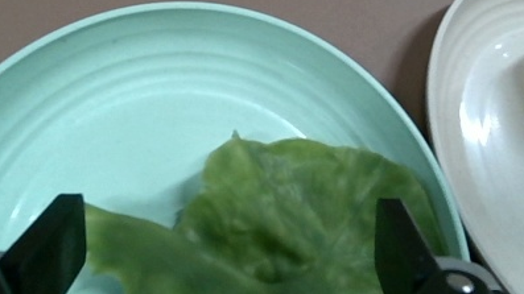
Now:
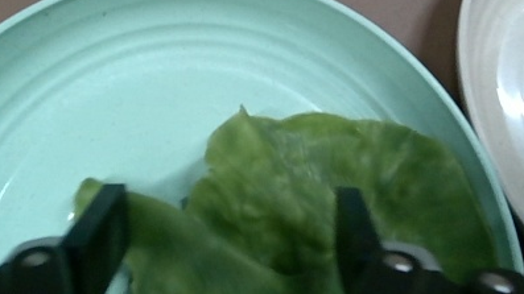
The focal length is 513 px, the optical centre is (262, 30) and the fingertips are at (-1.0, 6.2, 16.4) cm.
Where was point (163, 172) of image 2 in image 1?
[162, 186]
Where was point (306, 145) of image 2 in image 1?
[290, 167]
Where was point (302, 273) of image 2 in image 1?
[282, 282]
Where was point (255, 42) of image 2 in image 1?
[248, 72]
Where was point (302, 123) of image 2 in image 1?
[288, 147]
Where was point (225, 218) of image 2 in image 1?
[216, 231]
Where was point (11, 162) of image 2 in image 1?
[26, 174]
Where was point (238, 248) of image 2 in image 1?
[226, 259]
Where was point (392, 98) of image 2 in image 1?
[367, 127]
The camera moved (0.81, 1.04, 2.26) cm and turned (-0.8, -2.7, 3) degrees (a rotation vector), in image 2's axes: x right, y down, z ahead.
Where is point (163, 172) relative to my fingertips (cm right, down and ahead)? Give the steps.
Same point in image 1: (162, 186)
Lens distortion: small
With the camera's turn undone = (162, 186) rotated by (0.8, 2.7, -3) degrees = (195, 181)
Shift in x = 195 - 163 = 32 px
Pixels from centre = 195 - 262 = -67 px
Depth = (focal length * move right - pixels from centre * move ahead) / shift = (513 * 0.81 - (-67) * 2.26) / 32 = (415.53 - (-151.42)) / 32 = 566.95 / 32 = 17.7 cm
Right of the camera = (x - centre x) * depth / focal length = (163 - 262) * 17.7 / 513 = -3.4 cm
Down from the camera = (y - centre y) * depth / focal length = (172 - 30) * 17.7 / 513 = 4.9 cm
Offset = (right, down, depth) - fingertips = (-3.4, 4.9, 17.7) - (-1.0, 6.2, 16.4) = (-2.4, -1.3, 1.3) cm
Between the fingers? maybe
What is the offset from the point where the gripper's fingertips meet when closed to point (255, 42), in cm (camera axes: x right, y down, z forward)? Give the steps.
Same point in image 1: (248, 72)
Lens distortion: small
With the camera's turn undone = (248, 72) rotated by (0.8, 2.7, -3) degrees = (274, 65)
Shift in y = 65 - 42 = 23 px
Pixels from centre = 65 - 30 = 35 px
Depth = (focal length * move down - pixels from centre * move ahead) / shift = (513 * 1.04 - 35 * 2.26) / 23 = (533.52 - 79.1) / 23 = 454.42 / 23 = 19.8 cm
Right of the camera = (x - centre x) * depth / focal length = (255 - 262) * 19.8 / 513 = -0.3 cm
Down from the camera = (y - centre y) * depth / focal length = (42 - 30) * 19.8 / 513 = 0.5 cm
Offset = (right, down, depth) - fingertips = (-0.3, 0.5, 19.8) - (-1.0, 6.2, 16.4) = (0.7, -5.7, 3.4) cm
Between the fingers? no
